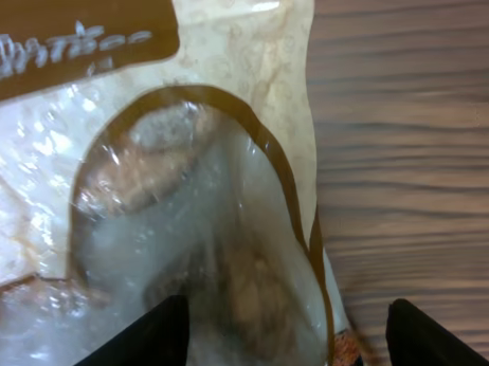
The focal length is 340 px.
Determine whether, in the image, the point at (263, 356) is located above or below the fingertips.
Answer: below
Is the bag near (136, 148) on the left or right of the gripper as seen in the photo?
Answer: left
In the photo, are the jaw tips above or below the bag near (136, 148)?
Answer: below
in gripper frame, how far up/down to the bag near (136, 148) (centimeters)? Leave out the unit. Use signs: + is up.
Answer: 3.5
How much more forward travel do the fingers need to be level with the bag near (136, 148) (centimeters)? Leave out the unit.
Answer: 4.0
